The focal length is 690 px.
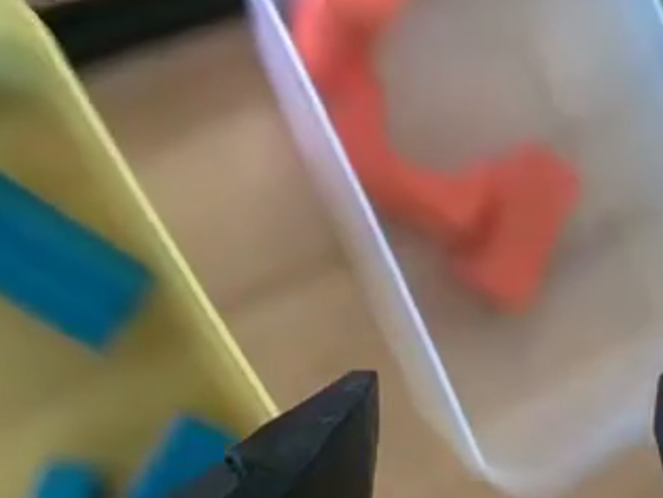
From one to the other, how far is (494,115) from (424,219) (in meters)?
0.063

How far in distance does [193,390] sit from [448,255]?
0.098 metres

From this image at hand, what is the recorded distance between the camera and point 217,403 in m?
0.237

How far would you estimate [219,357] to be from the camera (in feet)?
0.778

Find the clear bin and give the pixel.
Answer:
(634, 325)

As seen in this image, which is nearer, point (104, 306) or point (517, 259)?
point (104, 306)

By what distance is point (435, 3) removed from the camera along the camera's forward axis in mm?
274

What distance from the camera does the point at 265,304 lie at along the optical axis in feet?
0.807

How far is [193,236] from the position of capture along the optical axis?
24.6 centimetres

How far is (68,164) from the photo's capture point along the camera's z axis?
24.2 cm

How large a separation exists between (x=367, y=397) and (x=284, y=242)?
0.159 meters

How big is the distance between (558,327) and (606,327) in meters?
0.022

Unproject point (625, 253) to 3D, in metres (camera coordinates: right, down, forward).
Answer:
(0.122, 0.001, 0.270)

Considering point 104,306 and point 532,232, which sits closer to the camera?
point 104,306

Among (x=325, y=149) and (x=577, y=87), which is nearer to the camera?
(x=325, y=149)

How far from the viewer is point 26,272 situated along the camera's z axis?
0.707ft

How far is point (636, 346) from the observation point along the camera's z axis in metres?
0.265

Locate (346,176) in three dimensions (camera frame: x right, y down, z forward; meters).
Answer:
(0.005, -0.020, 0.194)
